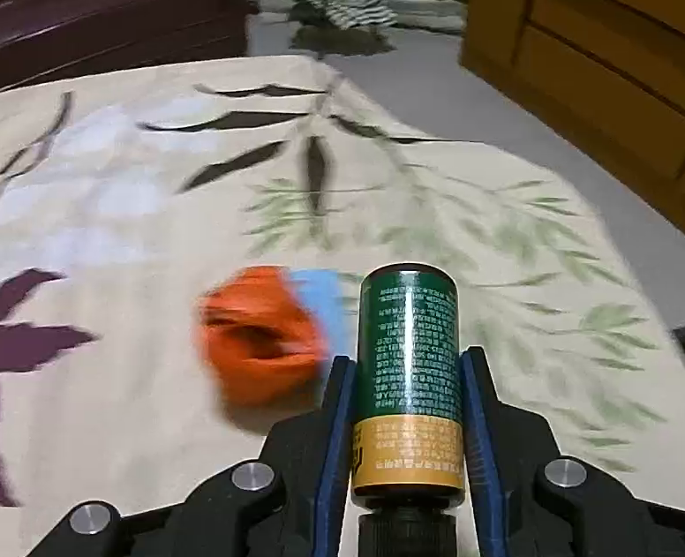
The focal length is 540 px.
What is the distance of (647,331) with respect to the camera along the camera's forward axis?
0.218m

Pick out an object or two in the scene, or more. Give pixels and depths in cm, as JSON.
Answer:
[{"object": "orange crumpled bag", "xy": [263, 343], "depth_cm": 18.1}, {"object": "floral bedspread", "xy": [47, 220], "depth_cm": 26.2}]

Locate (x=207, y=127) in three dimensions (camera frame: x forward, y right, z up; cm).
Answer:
(36.2, -9.7, 10.4)

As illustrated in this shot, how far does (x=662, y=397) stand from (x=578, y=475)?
15.1 centimetres

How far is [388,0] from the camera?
1990 mm

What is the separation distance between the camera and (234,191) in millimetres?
287

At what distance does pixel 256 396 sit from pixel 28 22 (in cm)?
165.5

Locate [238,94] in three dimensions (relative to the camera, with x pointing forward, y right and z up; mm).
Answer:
(403, -84, 142)

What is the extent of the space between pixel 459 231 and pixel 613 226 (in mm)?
1139

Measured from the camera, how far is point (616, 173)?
4.493ft

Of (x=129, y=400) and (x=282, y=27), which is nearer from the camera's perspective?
(x=129, y=400)

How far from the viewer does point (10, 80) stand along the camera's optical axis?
127.5 centimetres

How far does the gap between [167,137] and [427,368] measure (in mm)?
302

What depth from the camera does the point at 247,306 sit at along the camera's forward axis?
18.4 centimetres

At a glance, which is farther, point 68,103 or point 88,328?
point 68,103

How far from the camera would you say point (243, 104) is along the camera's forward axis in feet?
1.277

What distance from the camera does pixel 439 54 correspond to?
196.6cm
